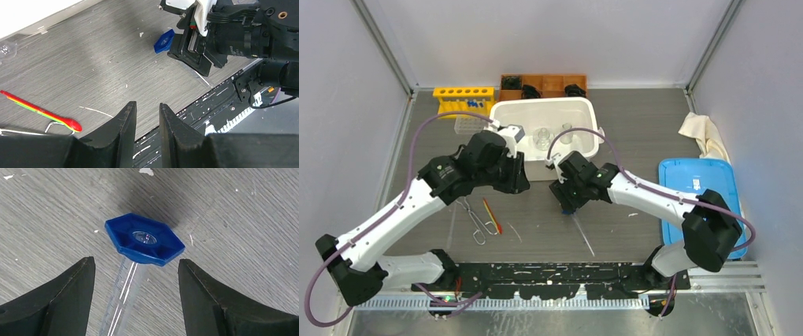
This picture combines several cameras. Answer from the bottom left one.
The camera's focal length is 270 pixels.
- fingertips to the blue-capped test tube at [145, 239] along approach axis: 33 millimetres
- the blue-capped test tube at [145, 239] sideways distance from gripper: right: 6 millimetres
